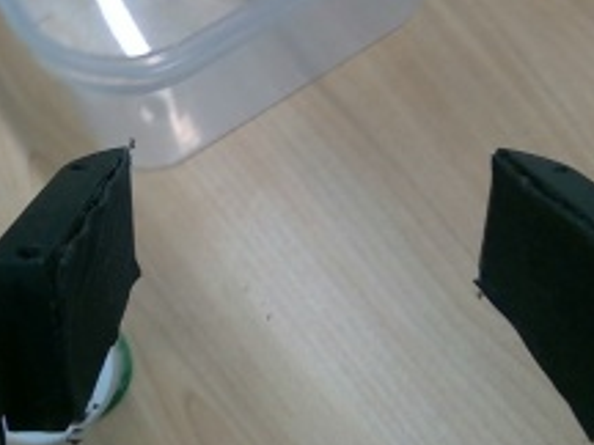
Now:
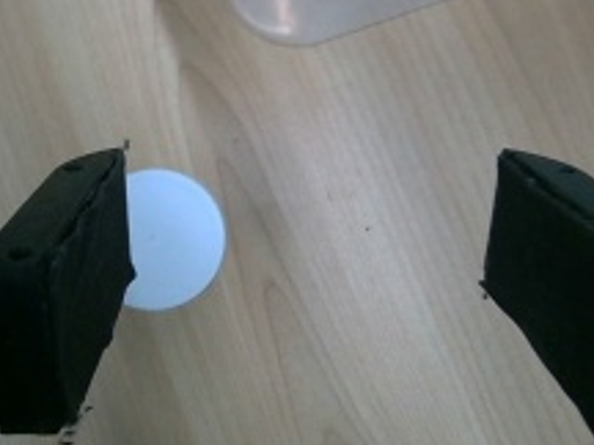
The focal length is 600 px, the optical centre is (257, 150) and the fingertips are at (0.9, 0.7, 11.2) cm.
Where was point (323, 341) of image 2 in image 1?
[253, 440]
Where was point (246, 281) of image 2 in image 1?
[165, 399]
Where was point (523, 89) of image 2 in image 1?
[375, 155]
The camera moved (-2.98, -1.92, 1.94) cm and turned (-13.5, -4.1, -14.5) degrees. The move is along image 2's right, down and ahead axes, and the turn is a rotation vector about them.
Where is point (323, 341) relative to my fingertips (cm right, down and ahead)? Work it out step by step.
Same point in image 1: (253, 440)
Lens distortion: small
Without the rotation = (253, 440) rotated by (13.5, 4.1, 14.5) degrees = (245, 278)
Disparity in x = 245 - 323 = -78 px
Pixels from centre = 245 - 257 = -12 px
Depth = (focal length * move right - pixels from centre * move ahead) / disparity = (600 * (-2.98) - (-12) * 1.94) / (-78) = (-1788 - (-23.28)) / (-78) = -1764.72 / (-78) = 22.6 cm
Right of the camera = (x - centre x) * depth / focal length = (323 - 257) * 22.6 / 600 = 2.5 cm
Down from the camera = (y - centre y) * depth / focal length = (341 - 150) * 22.6 / 600 = 7.2 cm
From the fingertips = (right, down, depth) - fingertips = (2.5, 7.2, 22.6) - (0.9, 0.7, 11.2) = (1.6, 6.5, 11.4) cm
Between the fingers? no
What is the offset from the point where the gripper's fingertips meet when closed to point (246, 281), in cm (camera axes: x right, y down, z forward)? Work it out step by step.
Same point in image 1: (165, 399)
Lens distortion: small
Without the rotation = (165, 399) rotated by (13.5, 4.1, 14.5) degrees = (175, 222)
Disparity in x = 175 - 246 = -71 px
Pixels from centre = 175 - 257 = -82 px
Depth = (focal length * move right - pixels from centre * move ahead) / disparity = (600 * (-2.98) - (-82) * 1.94) / (-71) = (-1788 - (-159.08)) / (-71) = -1628.92 / (-71) = 22.9 cm
Right of the camera = (x - centre x) * depth / focal length = (246 - 257) * 22.9 / 600 = -0.4 cm
Down from the camera = (y - centre y) * depth / focal length = (281 - 150) * 22.9 / 600 = 5.0 cm
From the fingertips = (right, down, depth) - fingertips = (-0.4, 5.0, 22.9) - (0.9, 0.7, 11.2) = (-1.3, 4.3, 11.7) cm
Between the fingers? no
